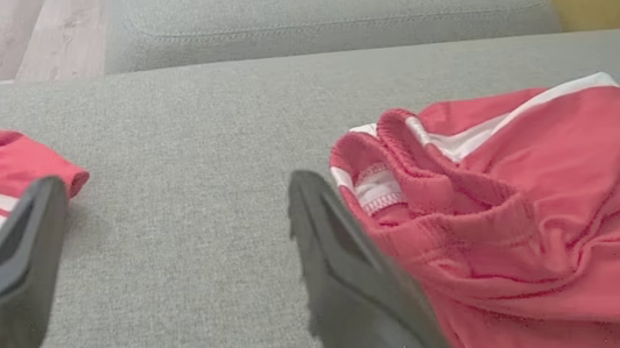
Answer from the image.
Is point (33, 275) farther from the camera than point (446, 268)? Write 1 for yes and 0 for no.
0

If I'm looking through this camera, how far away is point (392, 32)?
696 millimetres.

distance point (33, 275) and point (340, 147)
251 millimetres.

